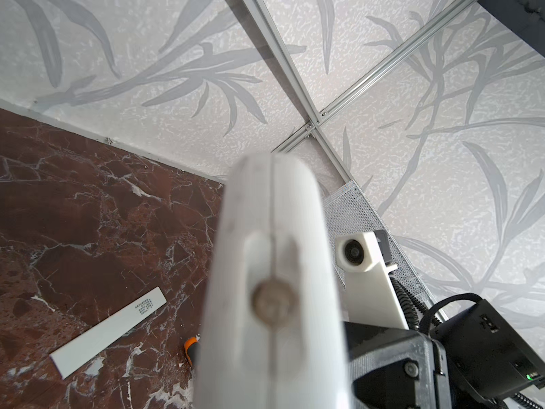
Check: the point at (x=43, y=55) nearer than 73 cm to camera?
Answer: yep
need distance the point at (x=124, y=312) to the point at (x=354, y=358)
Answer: 35.5 cm
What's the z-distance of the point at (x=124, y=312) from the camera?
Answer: 33.0 cm
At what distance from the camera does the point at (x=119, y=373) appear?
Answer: 29.1 cm
